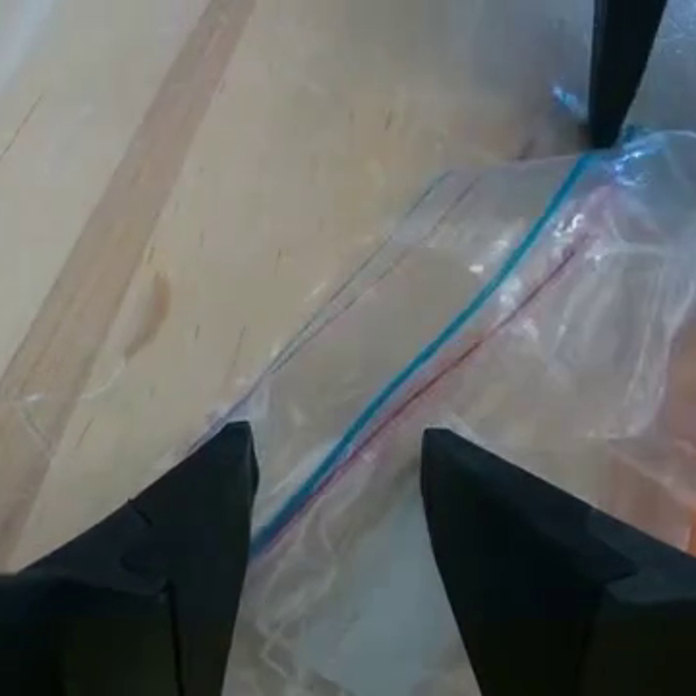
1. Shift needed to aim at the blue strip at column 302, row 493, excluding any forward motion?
left: 5 mm, then down: 7 mm
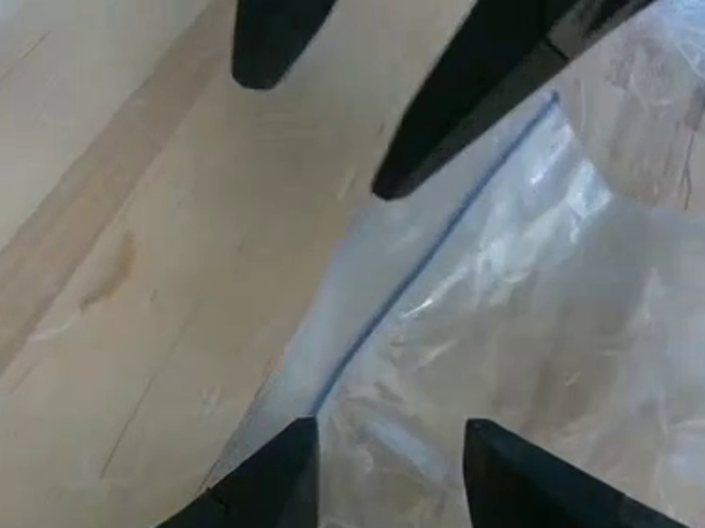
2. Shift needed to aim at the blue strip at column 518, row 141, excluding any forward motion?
right: 41 mm, then up: 51 mm
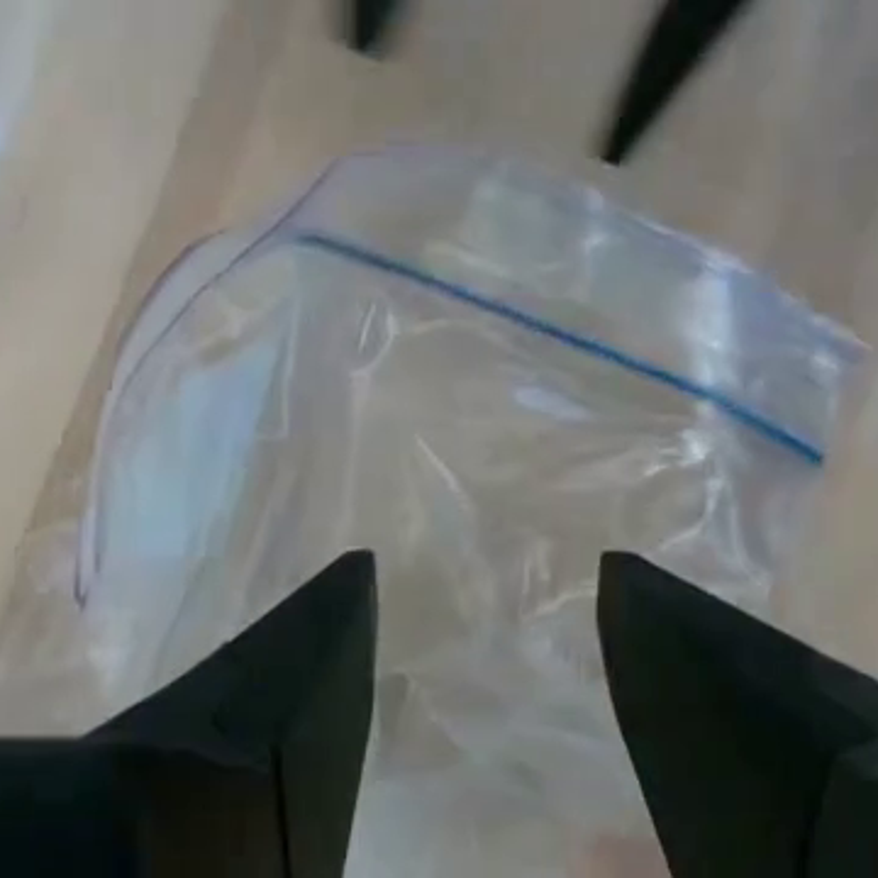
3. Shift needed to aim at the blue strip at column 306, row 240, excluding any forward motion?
left: 25 mm, then up: 42 mm
